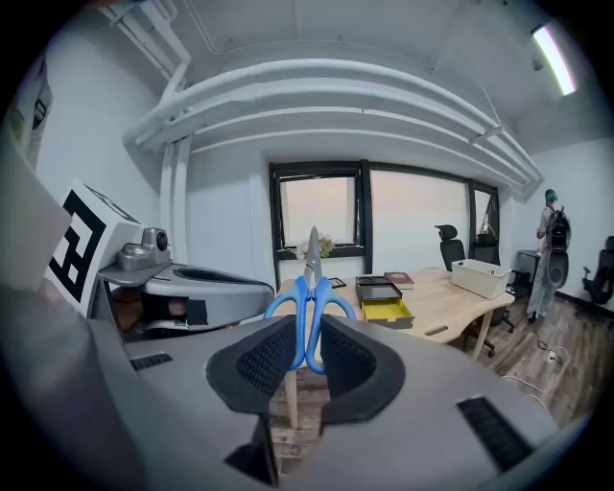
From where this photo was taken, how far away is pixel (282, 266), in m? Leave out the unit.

1.473

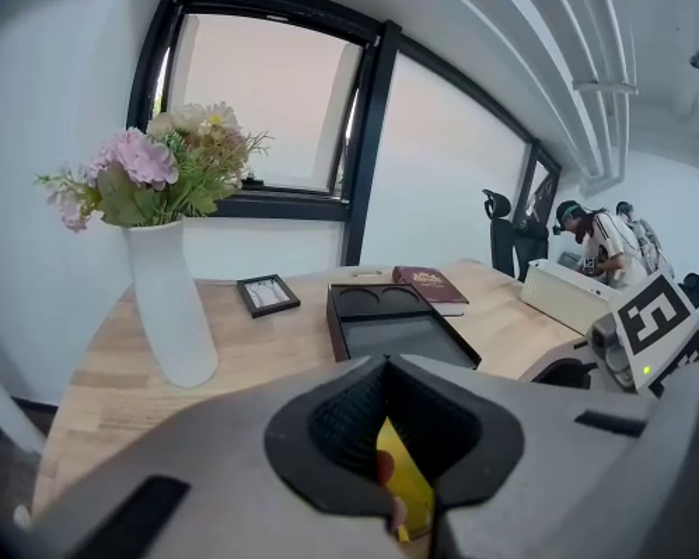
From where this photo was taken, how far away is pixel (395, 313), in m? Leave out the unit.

0.396

